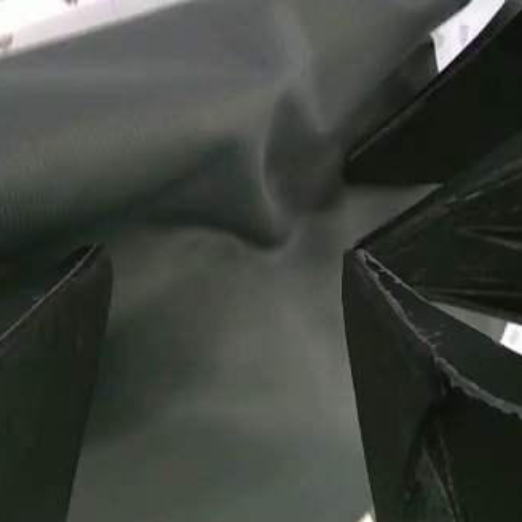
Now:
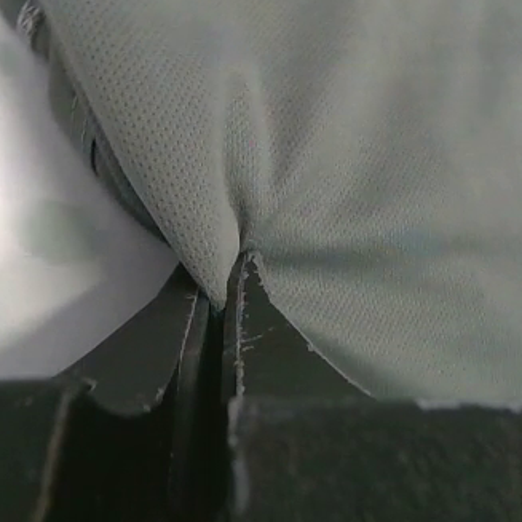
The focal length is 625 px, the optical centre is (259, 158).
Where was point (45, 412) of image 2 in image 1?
on the gripper
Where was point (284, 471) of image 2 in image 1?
on the gripper
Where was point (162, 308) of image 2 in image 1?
on the gripper
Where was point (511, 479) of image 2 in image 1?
on the gripper
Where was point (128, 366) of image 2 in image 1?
on the gripper
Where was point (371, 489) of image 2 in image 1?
on the gripper
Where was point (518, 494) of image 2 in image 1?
on the gripper
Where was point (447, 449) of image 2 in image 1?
on the gripper
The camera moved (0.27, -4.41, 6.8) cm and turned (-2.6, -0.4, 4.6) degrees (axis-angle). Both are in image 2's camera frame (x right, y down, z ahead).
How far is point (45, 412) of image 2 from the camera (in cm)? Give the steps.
Match in image 1: it moves with the camera, so can't triangulate
Estimated depth ≈ 3.3 cm
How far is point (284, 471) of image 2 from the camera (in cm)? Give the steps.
Match in image 1: it moves with the camera, so can't triangulate
Estimated depth ≈ 3.0 cm
